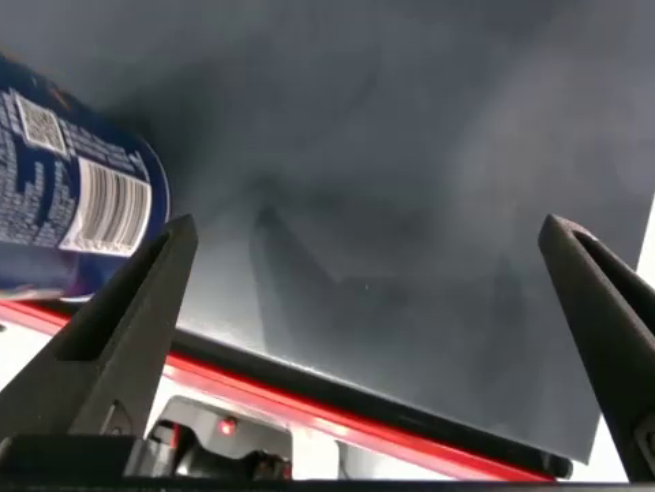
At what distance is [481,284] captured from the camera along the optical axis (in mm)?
153

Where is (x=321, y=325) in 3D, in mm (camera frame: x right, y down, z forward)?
(-2, 28, 157)

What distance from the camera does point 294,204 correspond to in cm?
16.3

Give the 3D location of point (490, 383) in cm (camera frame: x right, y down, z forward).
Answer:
(5.4, 4.5, 14.8)

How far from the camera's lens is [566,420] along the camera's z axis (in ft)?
0.472

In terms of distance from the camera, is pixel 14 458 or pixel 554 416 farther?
pixel 554 416

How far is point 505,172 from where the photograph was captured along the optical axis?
0.157m

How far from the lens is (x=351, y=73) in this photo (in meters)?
0.168

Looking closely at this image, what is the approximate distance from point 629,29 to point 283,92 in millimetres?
126

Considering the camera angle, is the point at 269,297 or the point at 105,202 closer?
the point at 105,202

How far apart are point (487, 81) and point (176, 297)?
129 millimetres

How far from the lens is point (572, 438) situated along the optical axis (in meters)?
0.143

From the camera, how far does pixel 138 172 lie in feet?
0.494

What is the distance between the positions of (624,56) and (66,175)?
0.183 metres

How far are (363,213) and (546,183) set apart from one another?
6.4 cm

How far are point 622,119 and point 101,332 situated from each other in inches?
6.77

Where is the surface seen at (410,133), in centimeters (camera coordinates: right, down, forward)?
(3.0, -4.0, 16.3)

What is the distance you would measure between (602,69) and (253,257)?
141 millimetres

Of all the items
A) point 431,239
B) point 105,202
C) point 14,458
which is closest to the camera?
point 14,458

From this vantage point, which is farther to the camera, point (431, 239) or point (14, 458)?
point (431, 239)

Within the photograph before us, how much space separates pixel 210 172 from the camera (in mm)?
168

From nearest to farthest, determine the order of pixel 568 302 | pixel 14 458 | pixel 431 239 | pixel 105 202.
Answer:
pixel 14 458 → pixel 568 302 → pixel 105 202 → pixel 431 239

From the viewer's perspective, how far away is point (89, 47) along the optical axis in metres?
0.184
